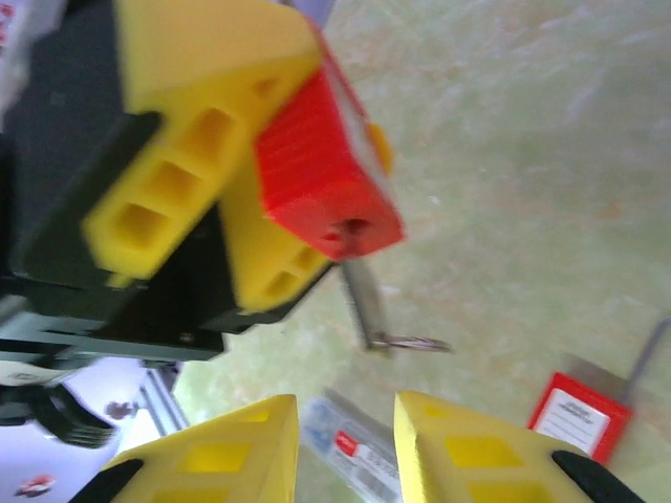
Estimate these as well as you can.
If the photo is trimmed a little at a time from the bottom, which of the red padlock at column 320, row 173 or the key at column 362, row 304 gets cut off first?
Answer:
the key
If objects were handed over in order from the top of the image to the bottom, which of the red padlock at column 320, row 173 or the key at column 362, row 304 would be handed over last?
Answer:
the key
